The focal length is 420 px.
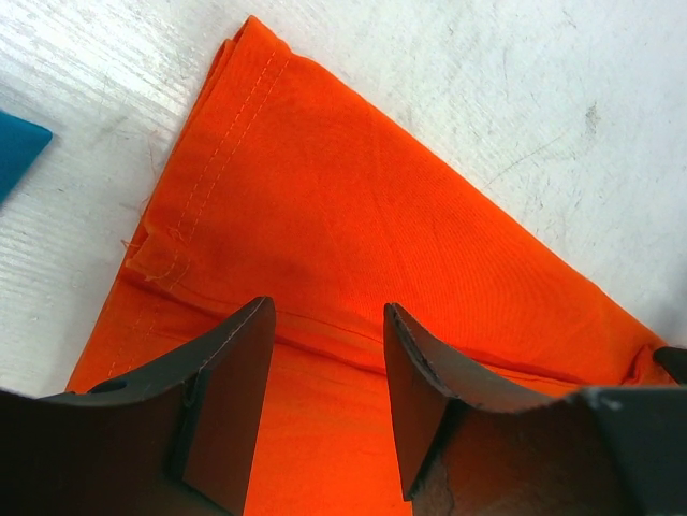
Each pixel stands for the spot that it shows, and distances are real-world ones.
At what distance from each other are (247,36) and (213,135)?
0.128 ft

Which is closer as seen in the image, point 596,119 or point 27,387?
point 27,387

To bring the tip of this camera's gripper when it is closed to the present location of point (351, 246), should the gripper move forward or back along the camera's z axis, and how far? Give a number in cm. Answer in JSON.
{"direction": "forward", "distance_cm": 5.8}

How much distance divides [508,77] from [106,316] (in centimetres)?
23.2

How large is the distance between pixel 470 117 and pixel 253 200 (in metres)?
0.13

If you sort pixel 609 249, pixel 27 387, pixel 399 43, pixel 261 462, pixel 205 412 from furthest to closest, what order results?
pixel 609 249 > pixel 261 462 > pixel 399 43 > pixel 27 387 > pixel 205 412

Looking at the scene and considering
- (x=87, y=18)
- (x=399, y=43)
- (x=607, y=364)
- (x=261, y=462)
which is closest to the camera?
(x=87, y=18)

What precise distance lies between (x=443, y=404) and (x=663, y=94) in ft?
1.17

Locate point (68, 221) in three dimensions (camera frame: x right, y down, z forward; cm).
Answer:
(-10.0, -1.5, 15.3)

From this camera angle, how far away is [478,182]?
24.2 centimetres

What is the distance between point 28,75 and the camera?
0.14 meters

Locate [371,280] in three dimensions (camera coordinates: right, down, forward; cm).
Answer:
(1.6, 0.9, 21.8)

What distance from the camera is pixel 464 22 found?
0.21m

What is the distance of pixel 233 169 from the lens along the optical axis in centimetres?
17.0

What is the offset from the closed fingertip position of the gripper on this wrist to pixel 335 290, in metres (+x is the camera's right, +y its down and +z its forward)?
(0.002, -0.003, 0.060)

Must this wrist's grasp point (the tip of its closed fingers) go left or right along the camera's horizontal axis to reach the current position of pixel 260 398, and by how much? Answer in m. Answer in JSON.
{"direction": "left", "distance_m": 0.020}

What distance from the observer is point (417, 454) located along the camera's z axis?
0.269 ft

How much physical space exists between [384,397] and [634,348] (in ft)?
0.88

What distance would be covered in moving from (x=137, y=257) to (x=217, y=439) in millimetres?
97

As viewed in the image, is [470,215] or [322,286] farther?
[470,215]

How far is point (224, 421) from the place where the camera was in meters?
0.09

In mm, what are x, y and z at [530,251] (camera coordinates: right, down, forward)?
(122, -8, 270)

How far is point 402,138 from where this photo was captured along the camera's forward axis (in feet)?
0.66

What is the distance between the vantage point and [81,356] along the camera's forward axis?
167 millimetres

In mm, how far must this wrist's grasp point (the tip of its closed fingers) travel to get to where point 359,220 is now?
68

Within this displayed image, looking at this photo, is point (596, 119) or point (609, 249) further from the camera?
point (609, 249)

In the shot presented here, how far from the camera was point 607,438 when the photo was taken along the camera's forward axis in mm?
31
